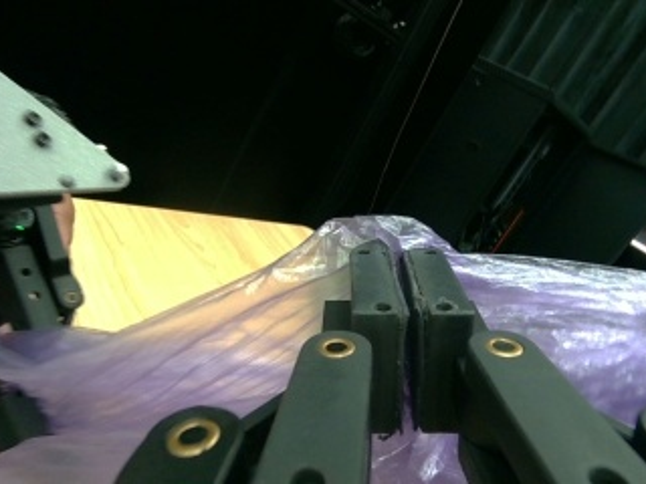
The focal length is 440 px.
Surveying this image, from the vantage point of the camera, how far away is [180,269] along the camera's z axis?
494mm

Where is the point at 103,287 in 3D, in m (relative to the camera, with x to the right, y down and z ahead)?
(-0.201, 0.042, 0.417)

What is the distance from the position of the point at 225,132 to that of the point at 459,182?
0.851 meters

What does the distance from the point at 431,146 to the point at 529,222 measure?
2.141 ft

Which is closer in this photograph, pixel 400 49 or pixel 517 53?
pixel 400 49

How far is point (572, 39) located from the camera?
6.052 ft

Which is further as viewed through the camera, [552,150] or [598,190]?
[552,150]

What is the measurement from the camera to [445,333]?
77mm

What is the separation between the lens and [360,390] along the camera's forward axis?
61 mm

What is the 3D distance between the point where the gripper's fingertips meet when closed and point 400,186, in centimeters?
168.1

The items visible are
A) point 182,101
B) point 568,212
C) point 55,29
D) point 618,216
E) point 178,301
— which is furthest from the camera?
point 568,212

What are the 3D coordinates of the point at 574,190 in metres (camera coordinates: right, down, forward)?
(1.043, -0.214, 1.741)

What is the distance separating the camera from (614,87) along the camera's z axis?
1.767m

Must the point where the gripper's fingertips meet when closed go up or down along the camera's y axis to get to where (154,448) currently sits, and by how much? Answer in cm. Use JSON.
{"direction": "down", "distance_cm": 1.7}

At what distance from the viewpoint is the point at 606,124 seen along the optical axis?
1790mm

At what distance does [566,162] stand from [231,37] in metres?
1.465

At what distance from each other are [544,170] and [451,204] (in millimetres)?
644

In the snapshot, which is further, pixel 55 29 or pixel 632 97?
pixel 632 97

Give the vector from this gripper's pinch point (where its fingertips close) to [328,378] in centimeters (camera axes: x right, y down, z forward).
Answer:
(-1.6, 1.1, -4.8)

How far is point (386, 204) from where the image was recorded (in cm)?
178.8

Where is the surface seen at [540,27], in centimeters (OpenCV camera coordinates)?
(99.0, -98.1, 192.3)

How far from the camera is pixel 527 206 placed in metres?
1.971

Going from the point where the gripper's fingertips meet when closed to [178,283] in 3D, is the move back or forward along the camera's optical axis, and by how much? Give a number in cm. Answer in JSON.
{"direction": "forward", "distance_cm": 36.1}

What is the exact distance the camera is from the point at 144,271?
1.514ft

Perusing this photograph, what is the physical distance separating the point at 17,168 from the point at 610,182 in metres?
1.890

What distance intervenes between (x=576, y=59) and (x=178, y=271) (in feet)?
6.678

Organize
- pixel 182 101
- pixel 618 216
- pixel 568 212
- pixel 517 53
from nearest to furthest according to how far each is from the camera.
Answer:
pixel 182 101 → pixel 618 216 → pixel 568 212 → pixel 517 53
